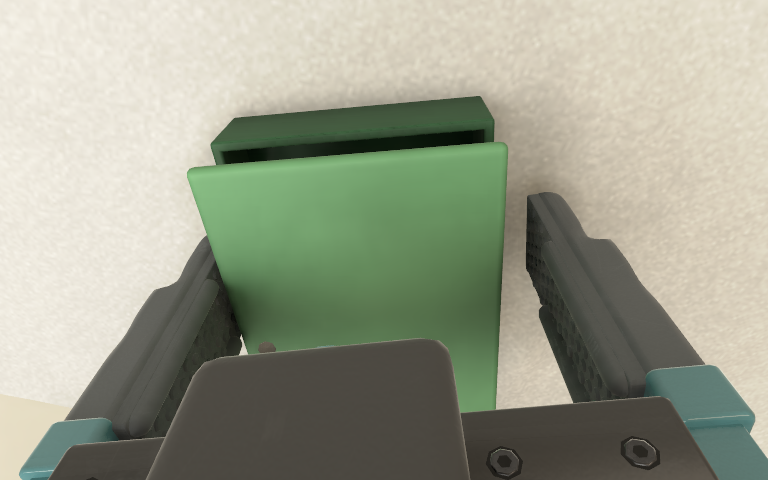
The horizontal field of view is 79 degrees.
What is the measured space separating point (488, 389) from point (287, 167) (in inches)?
3.86

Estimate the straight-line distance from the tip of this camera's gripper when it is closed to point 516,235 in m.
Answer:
0.053

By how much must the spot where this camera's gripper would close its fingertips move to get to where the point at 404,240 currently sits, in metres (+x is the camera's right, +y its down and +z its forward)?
(0.006, -0.003, -0.033)

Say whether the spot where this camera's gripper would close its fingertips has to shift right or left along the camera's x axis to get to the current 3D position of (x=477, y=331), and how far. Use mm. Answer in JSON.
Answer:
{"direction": "right", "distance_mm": 29}

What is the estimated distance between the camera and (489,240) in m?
0.125

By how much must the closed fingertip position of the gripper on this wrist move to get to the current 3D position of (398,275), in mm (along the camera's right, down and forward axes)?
(5, 7, -27)

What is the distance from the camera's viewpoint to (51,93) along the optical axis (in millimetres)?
149

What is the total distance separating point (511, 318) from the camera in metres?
0.195

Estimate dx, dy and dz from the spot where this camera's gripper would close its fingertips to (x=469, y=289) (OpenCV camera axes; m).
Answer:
(0.025, 0.011, -0.024)

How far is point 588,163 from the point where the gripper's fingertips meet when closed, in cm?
7.6

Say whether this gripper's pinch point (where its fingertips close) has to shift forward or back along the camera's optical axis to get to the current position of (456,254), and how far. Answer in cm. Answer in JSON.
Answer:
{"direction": "back", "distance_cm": 3.1}

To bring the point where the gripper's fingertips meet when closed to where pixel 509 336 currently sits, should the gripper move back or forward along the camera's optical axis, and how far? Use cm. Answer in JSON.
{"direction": "forward", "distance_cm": 4.1}

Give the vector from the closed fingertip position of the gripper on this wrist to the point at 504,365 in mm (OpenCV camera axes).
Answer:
(53, 52, 48)

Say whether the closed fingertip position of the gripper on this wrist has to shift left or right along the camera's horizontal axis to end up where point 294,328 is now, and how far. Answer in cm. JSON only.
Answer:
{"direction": "left", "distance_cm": 2.7}

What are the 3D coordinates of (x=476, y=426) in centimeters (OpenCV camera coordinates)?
(1.4, 2.7, 6.9)

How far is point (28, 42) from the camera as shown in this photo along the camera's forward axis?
0.463 feet

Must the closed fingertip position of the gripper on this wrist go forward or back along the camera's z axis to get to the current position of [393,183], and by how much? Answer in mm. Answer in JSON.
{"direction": "back", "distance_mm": 42}

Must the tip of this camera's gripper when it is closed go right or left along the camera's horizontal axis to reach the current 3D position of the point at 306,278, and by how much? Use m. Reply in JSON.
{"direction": "left", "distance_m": 0.021}

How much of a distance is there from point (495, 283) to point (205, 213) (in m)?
0.081

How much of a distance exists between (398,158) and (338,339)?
0.062m
